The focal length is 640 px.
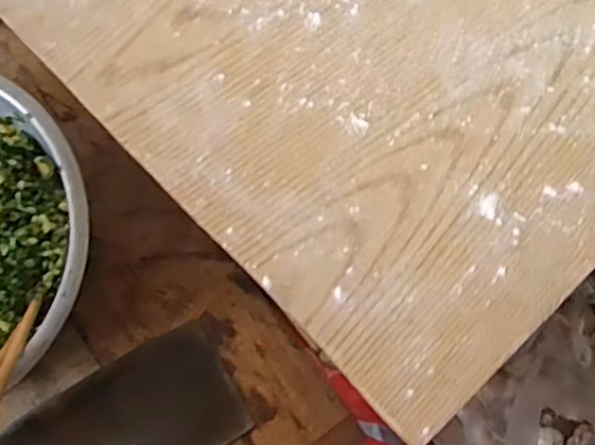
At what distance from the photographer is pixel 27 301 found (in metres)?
0.465

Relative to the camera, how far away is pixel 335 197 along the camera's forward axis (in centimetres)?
43.9

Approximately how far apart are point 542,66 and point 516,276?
16.7 cm

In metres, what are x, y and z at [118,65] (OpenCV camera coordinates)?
(-0.129, -0.112, 0.478)

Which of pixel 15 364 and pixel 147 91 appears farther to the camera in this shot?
pixel 147 91

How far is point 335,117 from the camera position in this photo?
1.516ft

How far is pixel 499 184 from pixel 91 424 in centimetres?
35.5

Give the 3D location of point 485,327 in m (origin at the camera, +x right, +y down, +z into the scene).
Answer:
(0.121, 0.068, 0.402)

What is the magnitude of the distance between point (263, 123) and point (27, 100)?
0.568 feet

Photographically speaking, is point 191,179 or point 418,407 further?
point 191,179

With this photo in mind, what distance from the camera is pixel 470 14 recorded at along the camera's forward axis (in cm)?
49.5

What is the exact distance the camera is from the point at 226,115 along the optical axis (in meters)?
0.463

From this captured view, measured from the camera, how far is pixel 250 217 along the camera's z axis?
0.433 metres

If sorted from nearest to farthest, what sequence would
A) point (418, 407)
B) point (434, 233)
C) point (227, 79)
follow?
1. point (418, 407)
2. point (434, 233)
3. point (227, 79)

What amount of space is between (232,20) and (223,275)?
195mm

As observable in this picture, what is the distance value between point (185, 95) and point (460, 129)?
0.648 ft

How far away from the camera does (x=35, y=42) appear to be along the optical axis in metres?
0.481

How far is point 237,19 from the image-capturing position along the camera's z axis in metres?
0.491

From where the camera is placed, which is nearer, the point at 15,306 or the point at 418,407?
the point at 418,407

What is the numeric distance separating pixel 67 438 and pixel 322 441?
19.6 centimetres

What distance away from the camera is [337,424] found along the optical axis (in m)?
0.482

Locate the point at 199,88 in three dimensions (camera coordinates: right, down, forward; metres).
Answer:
(-0.070, -0.095, 0.472)

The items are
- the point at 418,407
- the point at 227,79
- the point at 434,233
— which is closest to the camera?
the point at 418,407
